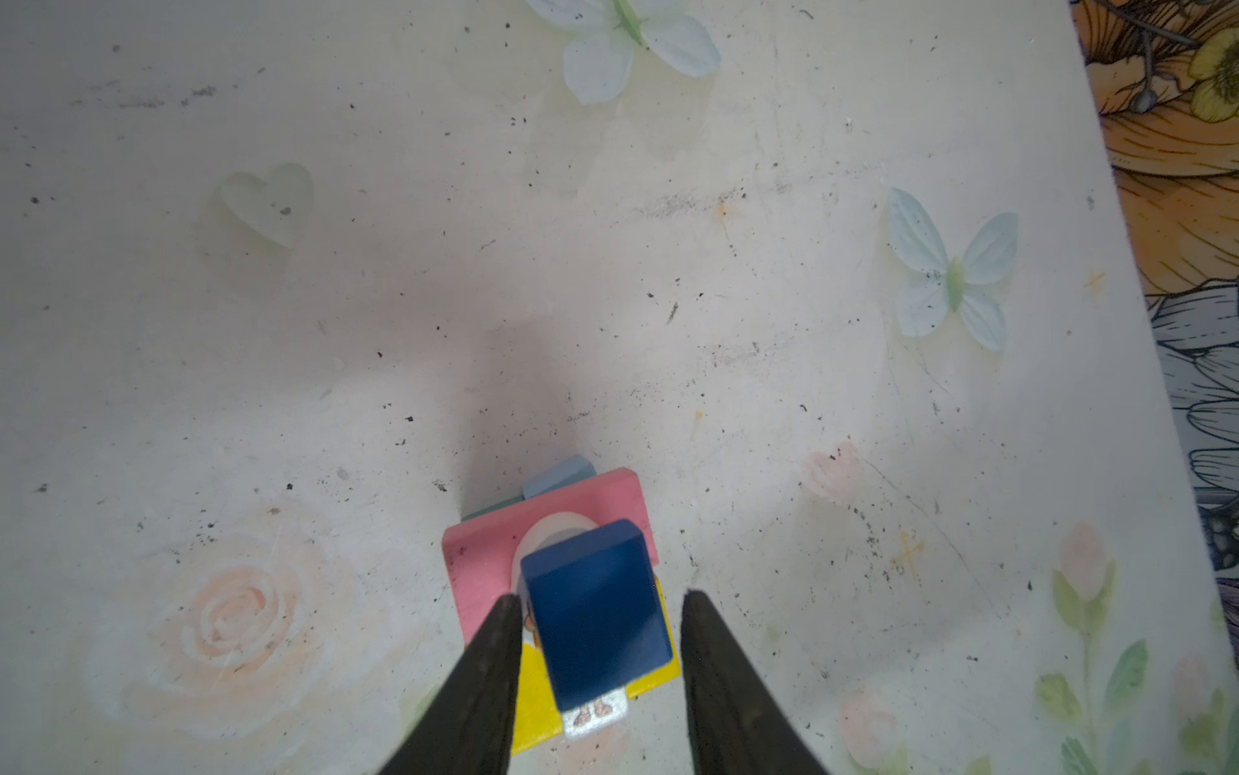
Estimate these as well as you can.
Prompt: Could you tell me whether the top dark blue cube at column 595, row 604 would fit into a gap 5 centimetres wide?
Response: Yes

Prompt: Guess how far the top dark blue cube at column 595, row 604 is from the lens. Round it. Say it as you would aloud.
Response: Ten centimetres

